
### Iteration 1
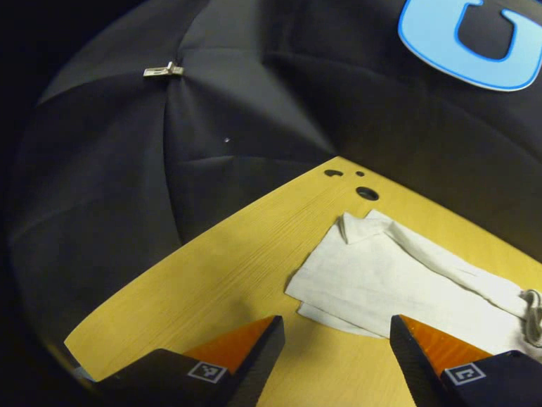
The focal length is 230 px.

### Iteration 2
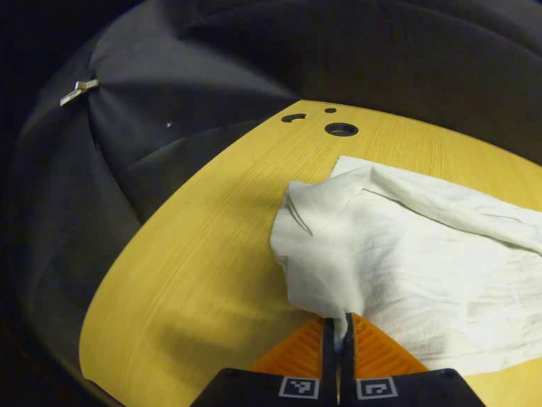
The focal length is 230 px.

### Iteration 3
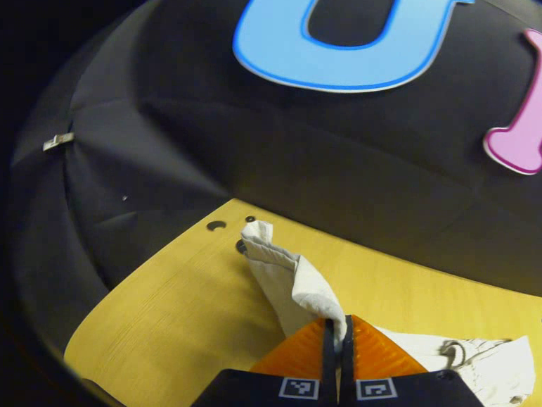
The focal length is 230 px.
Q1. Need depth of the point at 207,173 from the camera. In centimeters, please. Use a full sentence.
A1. The scene depth at the point at 207,173 is 53.7 centimeters.

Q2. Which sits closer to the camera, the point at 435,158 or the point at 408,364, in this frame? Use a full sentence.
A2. Between the point at 408,364 and the point at 435,158, the nearer to the camera turns out to be the point at 408,364.

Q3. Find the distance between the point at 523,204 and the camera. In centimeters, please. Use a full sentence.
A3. Along the camera's viewing axis, the point at 523,204 is 18.6 centimeters out.

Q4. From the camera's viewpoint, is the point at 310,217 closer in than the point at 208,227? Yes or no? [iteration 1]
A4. Yes.

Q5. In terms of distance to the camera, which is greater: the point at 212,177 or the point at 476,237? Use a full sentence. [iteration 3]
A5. Between the point at 212,177 and the point at 476,237, the object deeper in the scene is the point at 212,177.

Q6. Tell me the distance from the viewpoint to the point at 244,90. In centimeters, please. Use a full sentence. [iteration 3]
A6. From the lens, the point at 244,90 is about 33.0 centimeters away.

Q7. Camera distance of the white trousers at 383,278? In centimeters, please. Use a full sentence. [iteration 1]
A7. Seen from the camera, the white trousers at 383,278 lie at a depth of 25.7 centimeters.

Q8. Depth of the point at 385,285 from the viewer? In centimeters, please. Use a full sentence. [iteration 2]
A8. The depth of the point at 385,285 is 13.2 centimeters.

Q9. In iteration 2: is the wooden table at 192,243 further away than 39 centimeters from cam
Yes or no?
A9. No.

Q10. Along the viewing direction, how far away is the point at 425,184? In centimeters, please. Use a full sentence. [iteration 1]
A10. The distance between the lens and the point at 425,184 is 46.0 centimeters.

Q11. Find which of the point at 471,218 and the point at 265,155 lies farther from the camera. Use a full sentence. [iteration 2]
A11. Comparing the point at 265,155 and the point at 471,218, the more distant object is the point at 265,155.

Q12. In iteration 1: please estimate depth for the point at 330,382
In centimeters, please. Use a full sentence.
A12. From the lens, the point at 330,382 is about 14.2 centimeters away.

